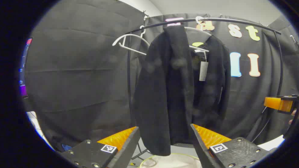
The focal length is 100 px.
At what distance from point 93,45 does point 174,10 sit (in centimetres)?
263.1

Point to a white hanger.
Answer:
(201, 32)

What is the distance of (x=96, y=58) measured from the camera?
0.825 metres

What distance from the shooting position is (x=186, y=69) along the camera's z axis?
28.8cm

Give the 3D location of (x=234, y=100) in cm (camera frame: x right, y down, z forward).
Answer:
(87.4, 21.8, 70.4)

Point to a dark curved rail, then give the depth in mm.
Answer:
(227,20), 238 mm

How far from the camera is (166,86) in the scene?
327 mm

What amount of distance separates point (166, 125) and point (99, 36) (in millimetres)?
1039

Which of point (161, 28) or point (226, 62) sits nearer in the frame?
point (226, 62)

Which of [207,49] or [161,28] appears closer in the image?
[207,49]

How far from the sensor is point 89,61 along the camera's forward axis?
77.7 cm

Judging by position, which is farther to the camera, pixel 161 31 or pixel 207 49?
pixel 161 31

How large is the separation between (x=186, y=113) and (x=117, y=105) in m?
0.959

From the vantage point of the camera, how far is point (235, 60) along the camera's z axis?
27.22 inches

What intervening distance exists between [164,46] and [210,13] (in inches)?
50.47

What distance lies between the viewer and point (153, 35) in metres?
1.170

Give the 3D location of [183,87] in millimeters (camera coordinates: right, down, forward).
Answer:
(111, 15, 300)

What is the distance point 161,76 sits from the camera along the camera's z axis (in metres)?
0.305

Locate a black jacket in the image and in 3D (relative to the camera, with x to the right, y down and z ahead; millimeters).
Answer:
[169,89], at (70, 24, 325)

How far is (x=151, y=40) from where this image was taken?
118.1cm
